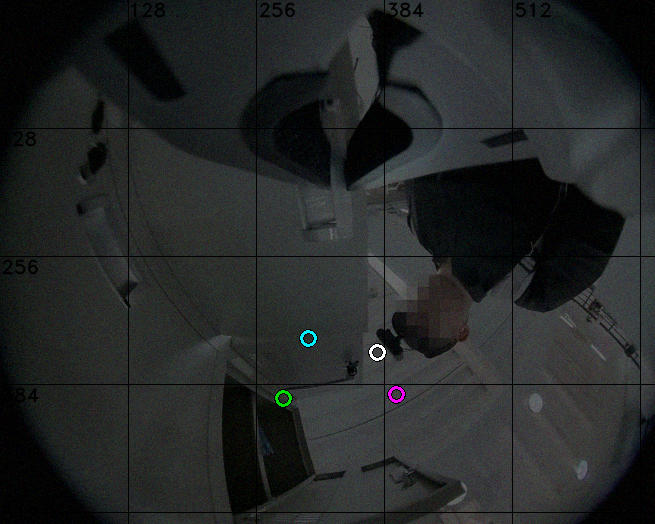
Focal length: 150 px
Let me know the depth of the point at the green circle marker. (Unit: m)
0.360
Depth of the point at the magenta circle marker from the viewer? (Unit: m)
1.160
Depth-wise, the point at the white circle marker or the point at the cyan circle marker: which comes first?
point at the cyan circle marker
